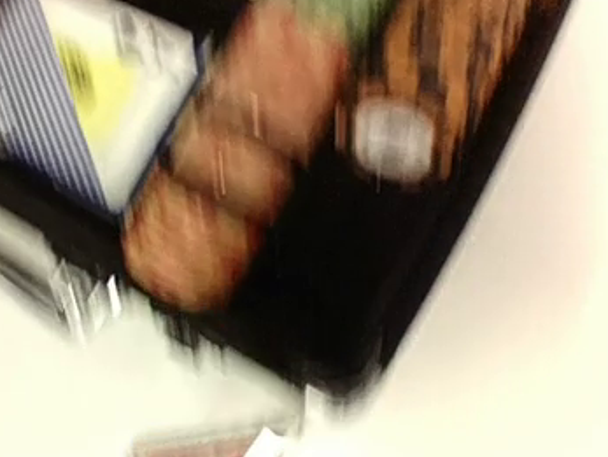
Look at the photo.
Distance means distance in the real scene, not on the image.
Query: Distance between the spot at (42,217) and the spot at (326,310) please
Tell me briefly.
Result: About 0.098 m.
Query: Check whether the distance from the camera to the spot at (326,310) is below 0.28 m. Answer yes or no.
Result: yes
Query: Where along the depth axis is the spot at (56,105), counting from the camera? Tell me briefly.
Result: 0.201 m.
Query: What distance is the spot at (405,281) from the camera at? Tell me briefly.
Result: Somewhere near 0.186 m.
Query: Distance from the spot at (20,51) to the spot at (56,105)? Answer in a sentence.
Result: My estimate is 0.029 m.
